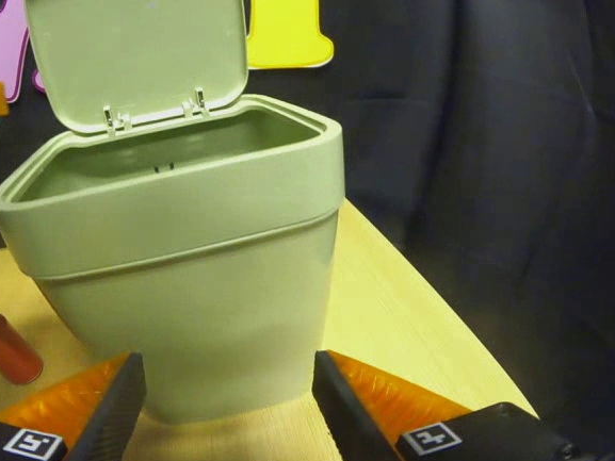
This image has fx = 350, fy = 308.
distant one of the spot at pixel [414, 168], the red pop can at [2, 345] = the spot at pixel [414, 168]
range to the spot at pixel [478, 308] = 665 millimetres
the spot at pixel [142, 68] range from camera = 245 millimetres
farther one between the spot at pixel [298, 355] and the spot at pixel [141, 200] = the spot at pixel [298, 355]
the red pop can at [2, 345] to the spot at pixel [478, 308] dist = 825 millimetres
